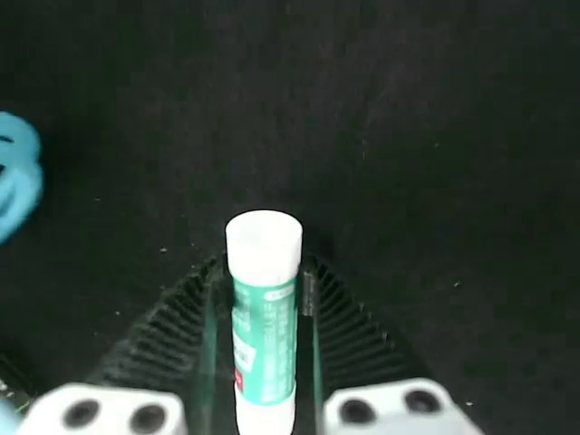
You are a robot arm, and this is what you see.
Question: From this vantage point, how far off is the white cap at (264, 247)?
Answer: The white cap at (264, 247) is at a depth of 112 mm.

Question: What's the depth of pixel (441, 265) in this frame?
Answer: From where the picture was taken, pixel (441, 265) is about 132 mm away.

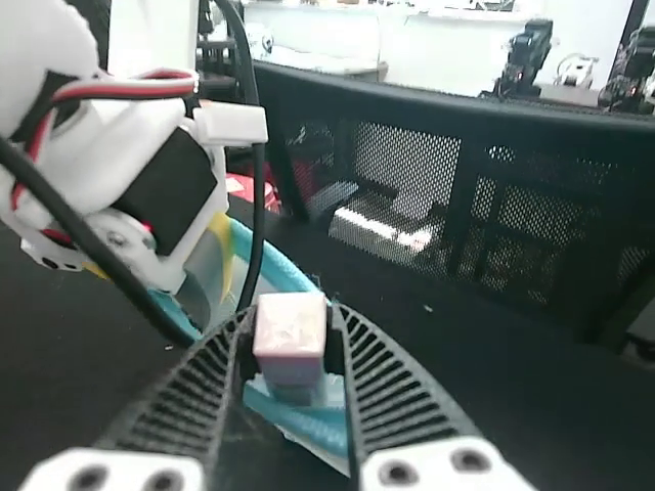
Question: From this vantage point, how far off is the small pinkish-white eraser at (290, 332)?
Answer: The small pinkish-white eraser at (290, 332) is at a depth of 122 mm.

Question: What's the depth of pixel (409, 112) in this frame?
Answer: From where the picture was taken, pixel (409, 112) is about 423 mm away.

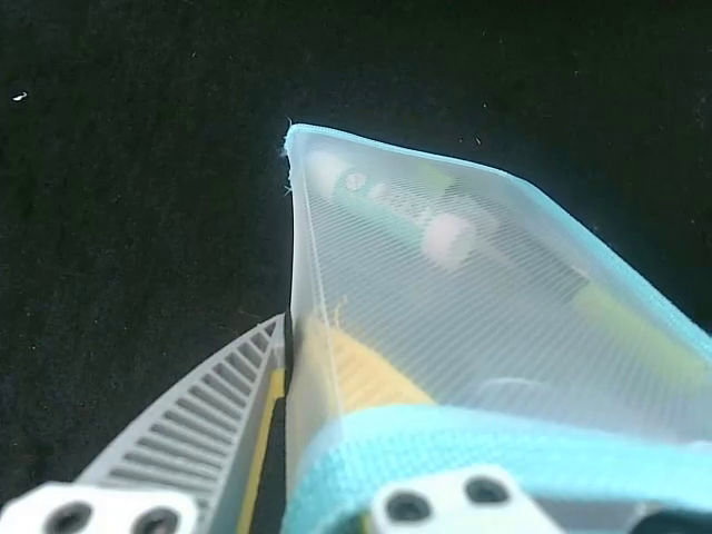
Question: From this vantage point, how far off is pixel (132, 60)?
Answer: Pixel (132, 60) is at a depth of 265 mm.

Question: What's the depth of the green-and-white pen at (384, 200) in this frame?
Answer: From where the picture was taken, the green-and-white pen at (384, 200) is about 237 mm away.

